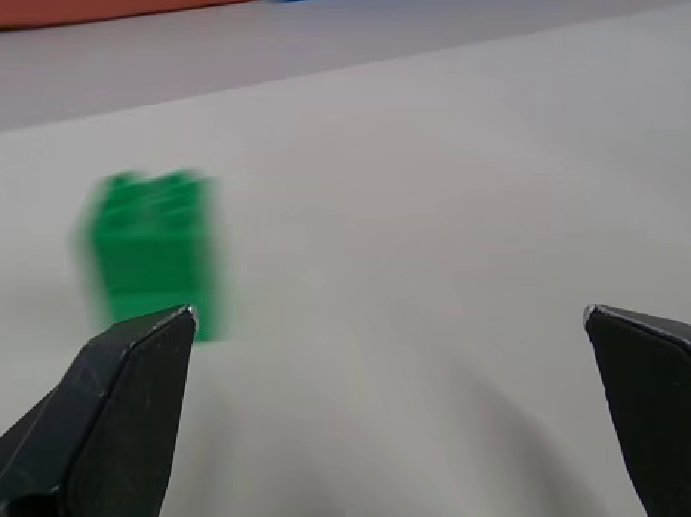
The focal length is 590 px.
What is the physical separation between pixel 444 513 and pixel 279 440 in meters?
0.041

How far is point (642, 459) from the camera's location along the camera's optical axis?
3.30 inches

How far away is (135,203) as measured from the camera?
154mm

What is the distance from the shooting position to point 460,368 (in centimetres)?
15.5

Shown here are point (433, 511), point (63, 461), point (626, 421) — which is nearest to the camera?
point (63, 461)

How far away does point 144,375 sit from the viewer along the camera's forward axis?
0.251ft

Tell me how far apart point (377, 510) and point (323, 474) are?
0.57 inches

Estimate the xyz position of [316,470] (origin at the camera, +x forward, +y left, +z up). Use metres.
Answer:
(0.129, 0.007, -0.048)

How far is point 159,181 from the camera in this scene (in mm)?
164

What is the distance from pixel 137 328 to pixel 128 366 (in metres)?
0.012

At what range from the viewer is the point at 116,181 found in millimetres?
164

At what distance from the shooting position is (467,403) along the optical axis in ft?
0.475

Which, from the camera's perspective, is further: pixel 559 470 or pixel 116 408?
pixel 559 470

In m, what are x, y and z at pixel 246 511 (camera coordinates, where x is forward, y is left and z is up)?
(0.120, 0.021, -0.053)

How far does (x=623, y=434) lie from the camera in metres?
0.089

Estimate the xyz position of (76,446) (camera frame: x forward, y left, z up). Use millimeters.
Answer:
(60, 28, -20)

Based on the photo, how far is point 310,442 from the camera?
0.135 meters

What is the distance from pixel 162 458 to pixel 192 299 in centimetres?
7.9

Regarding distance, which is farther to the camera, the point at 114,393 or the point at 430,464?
the point at 430,464

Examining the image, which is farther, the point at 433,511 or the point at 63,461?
the point at 433,511

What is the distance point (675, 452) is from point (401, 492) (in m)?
0.064

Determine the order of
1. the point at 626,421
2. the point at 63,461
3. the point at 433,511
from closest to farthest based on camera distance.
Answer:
the point at 63,461
the point at 626,421
the point at 433,511
